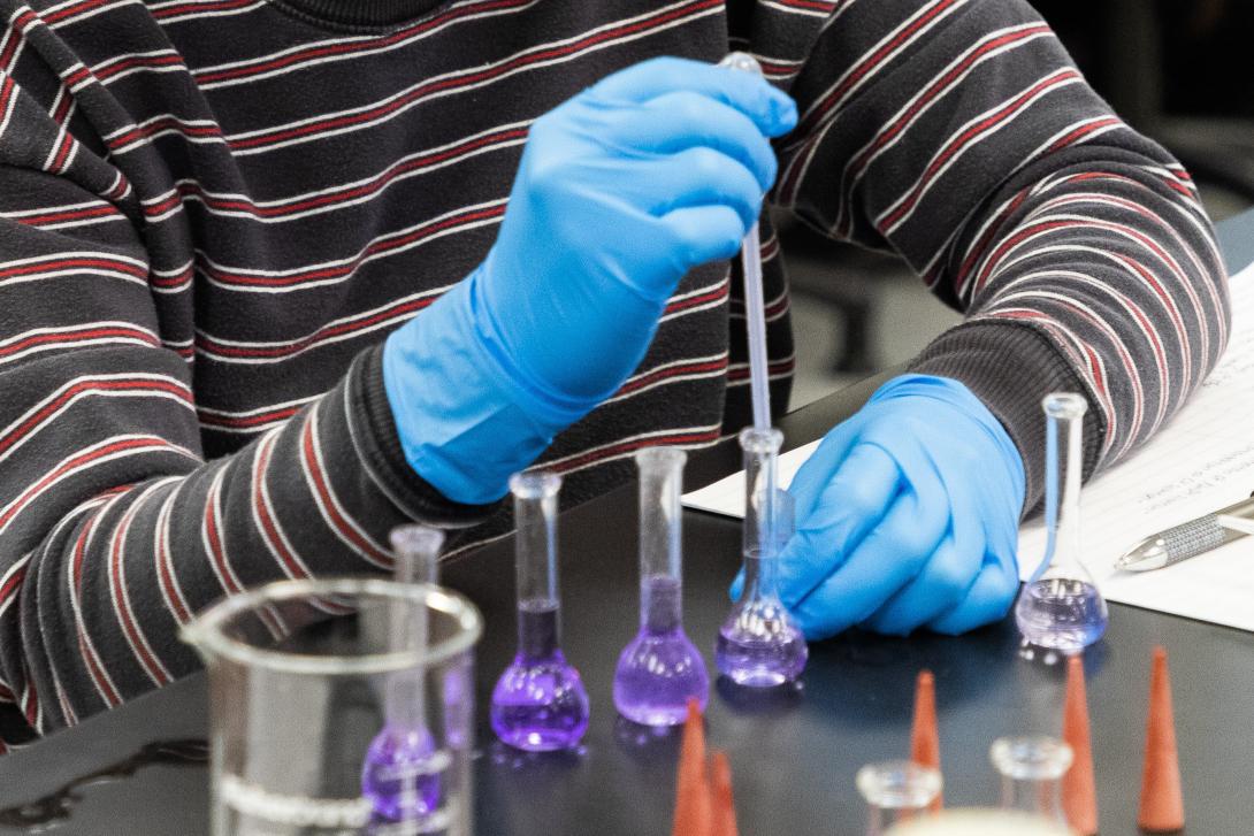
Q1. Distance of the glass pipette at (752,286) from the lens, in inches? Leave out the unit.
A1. 35.5

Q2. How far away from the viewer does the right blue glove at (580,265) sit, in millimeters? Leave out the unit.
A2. 856

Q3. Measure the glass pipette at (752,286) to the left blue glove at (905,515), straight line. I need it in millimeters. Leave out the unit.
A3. 99

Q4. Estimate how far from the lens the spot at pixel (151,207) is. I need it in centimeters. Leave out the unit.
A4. 107.5

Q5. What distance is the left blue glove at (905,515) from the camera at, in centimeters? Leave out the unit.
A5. 90.0

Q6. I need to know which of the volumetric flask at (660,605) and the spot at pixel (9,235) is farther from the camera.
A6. spot at pixel (9,235)

